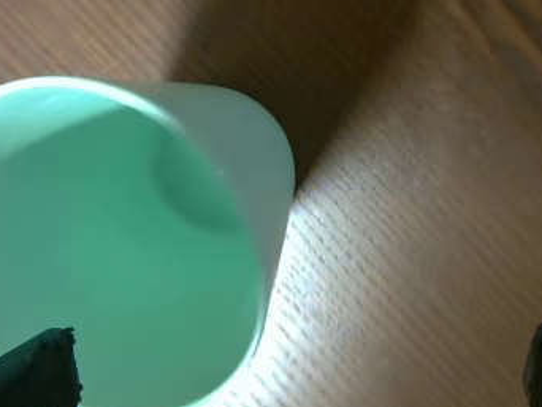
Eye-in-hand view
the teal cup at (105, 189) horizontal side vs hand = left
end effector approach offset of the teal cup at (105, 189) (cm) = 7
